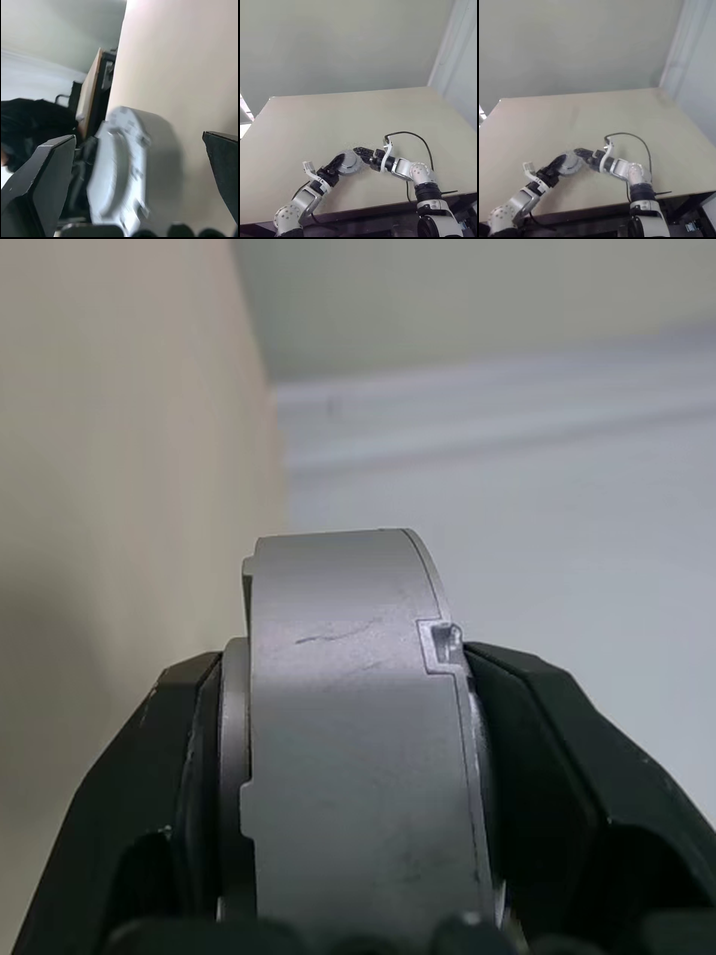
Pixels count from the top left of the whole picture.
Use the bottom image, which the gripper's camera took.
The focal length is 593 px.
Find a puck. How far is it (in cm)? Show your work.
Pixel: (352, 806)
Opposite edges: (250, 756), (479, 727)
Size in pixels = sqrt((479 - 250)^2 + (756 - 727)^2) = 231 px
Physical size: about 2.9 cm
Depth = focal length * physical size / size in pixels = 593 * 2.9 / 231 = 7.4 cm
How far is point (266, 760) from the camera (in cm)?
7.0
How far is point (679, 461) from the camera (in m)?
0.833
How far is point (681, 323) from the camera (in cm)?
88.2
